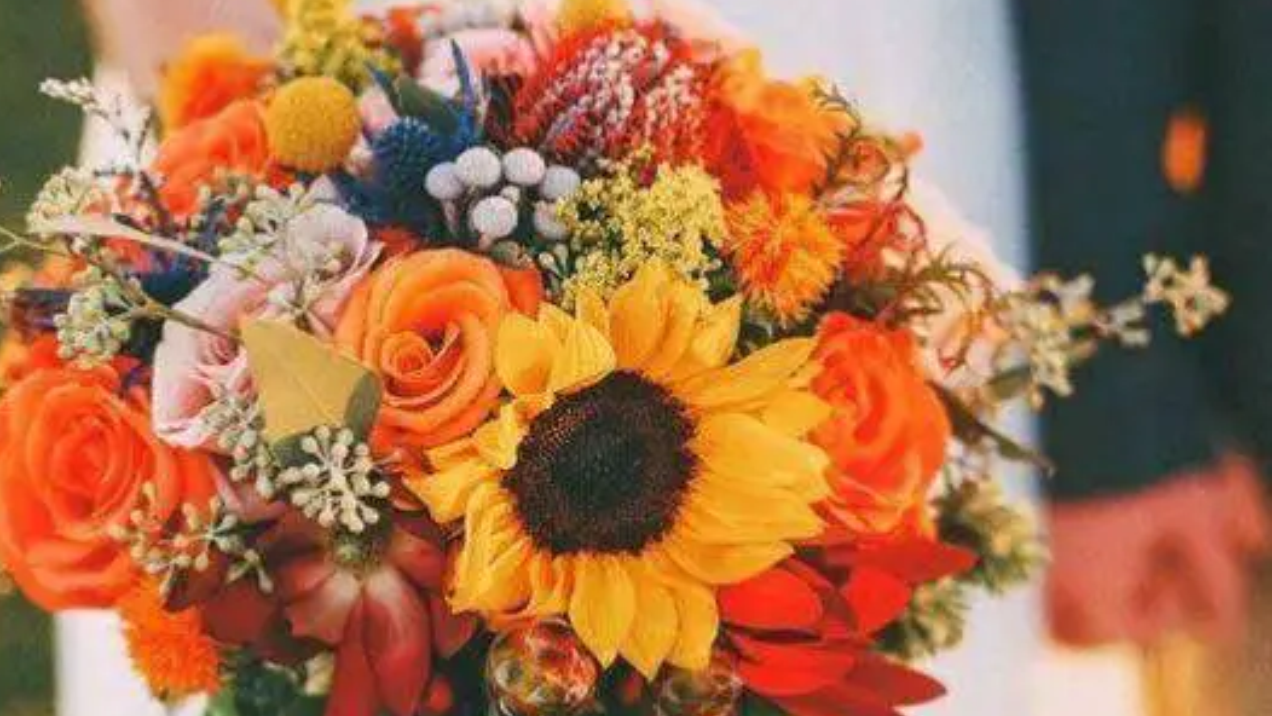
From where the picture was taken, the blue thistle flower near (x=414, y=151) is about 66.9 centimeters away.
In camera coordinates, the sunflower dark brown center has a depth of 64.6 centimeters.
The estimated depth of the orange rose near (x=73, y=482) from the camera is 67.8 centimeters.
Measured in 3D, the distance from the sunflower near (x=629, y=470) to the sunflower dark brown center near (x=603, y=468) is 0.7 centimeters.
